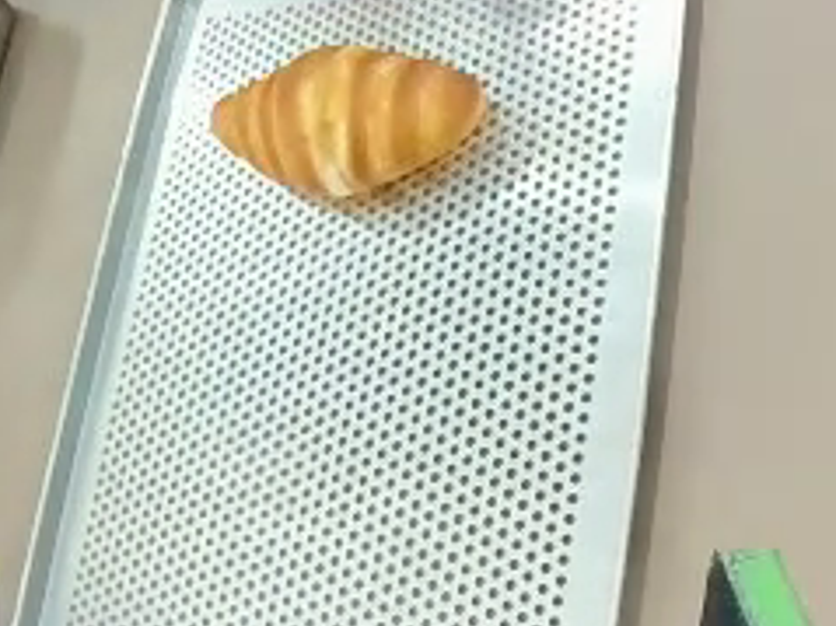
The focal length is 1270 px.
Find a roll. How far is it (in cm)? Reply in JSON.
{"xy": [348, 120], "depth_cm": 56.2}
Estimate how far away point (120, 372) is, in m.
0.64
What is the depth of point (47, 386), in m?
0.66
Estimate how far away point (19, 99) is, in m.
0.76
